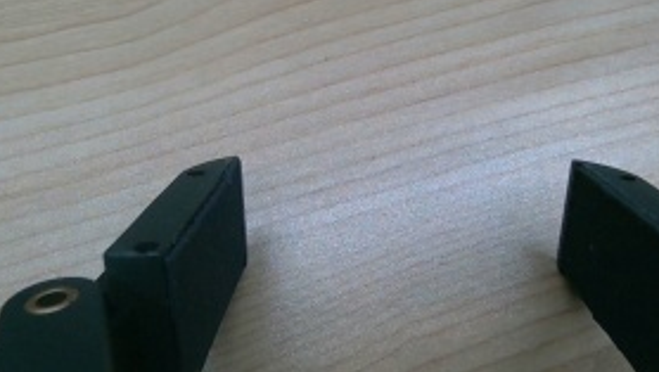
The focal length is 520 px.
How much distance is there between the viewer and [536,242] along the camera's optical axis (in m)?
0.110

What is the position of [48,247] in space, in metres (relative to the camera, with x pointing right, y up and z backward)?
(-0.060, -0.013, -0.114)

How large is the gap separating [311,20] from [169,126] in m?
0.048

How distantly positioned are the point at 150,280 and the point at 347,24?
0.096 m

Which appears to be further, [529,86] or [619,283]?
[529,86]

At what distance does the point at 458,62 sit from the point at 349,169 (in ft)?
0.140

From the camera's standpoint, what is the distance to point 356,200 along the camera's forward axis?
0.116m

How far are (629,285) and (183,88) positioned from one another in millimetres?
107

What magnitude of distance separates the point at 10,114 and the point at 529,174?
0.127m

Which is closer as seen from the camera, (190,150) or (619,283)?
(619,283)

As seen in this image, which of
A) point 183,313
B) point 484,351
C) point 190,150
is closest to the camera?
point 183,313

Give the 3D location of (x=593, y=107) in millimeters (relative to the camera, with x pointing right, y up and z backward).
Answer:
(66, 20, -125)

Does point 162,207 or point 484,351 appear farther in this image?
point 484,351

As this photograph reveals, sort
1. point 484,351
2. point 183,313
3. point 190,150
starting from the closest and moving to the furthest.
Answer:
point 183,313 → point 484,351 → point 190,150

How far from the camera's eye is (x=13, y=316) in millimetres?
63

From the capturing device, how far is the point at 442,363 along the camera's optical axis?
0.100 m

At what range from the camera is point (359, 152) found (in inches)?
4.79

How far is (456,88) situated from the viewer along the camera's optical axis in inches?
5.07

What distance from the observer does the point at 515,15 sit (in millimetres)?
139

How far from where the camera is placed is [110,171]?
122mm

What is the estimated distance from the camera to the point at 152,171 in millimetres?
121

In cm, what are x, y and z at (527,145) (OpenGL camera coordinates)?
(4.7, 1.0, -12.1)

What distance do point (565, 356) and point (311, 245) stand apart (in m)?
0.055
